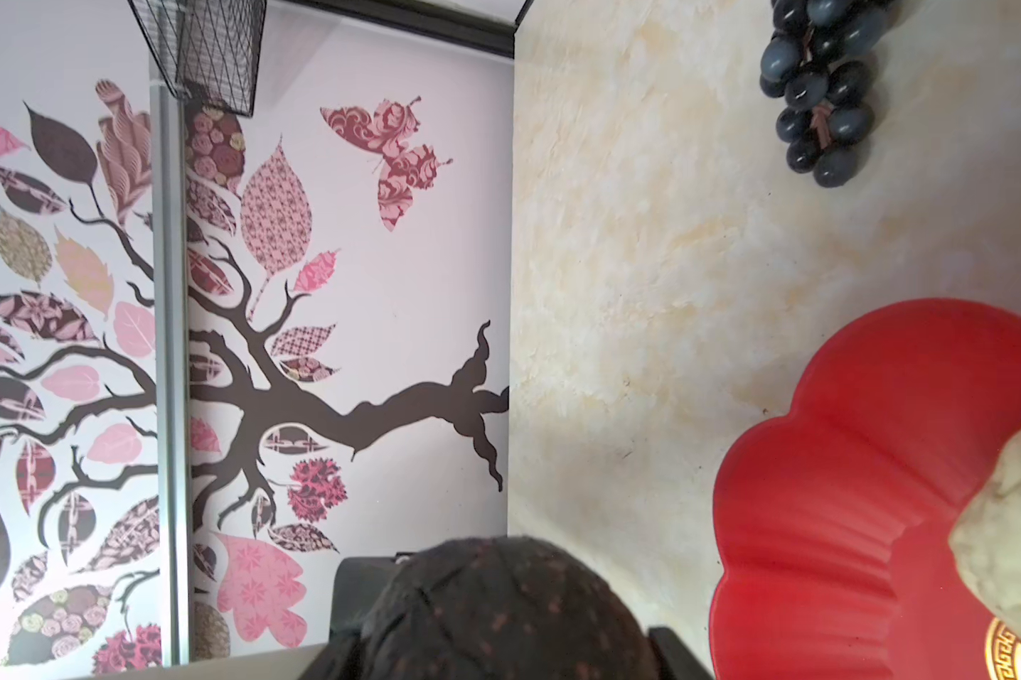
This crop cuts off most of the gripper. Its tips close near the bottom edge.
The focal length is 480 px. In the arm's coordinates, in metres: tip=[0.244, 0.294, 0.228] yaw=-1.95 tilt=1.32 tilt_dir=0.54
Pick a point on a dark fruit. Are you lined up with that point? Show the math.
Dark fruit: at (848, 83)
Spot straight below the gripper: (1005, 604)
Gap right in the picture ≈ -0.044 m
Gap up in the picture ≈ 0.207 m
Picture right, in the arm's axes = (cos(yaw), sin(yaw)) = (cos(-1.95), sin(-1.95)) = (-0.370, -0.929)
Picture up, in the arm's axes = (-sin(yaw), cos(yaw)) = (0.929, -0.370)
Move = gap right * picture right + gap up * picture up = -0.044 * (-0.370, -0.929) + 0.207 * (0.929, -0.370) = (0.209, -0.036) m
Goal = tip + move = (0.244, 0.294) + (0.209, -0.036) = (0.453, 0.258) m
Length of the move = sqrt(0.209^2 + (-0.036)^2) = 0.212 m
Lined up (within 0.02 m)? 0.212 >= 0.02, so no
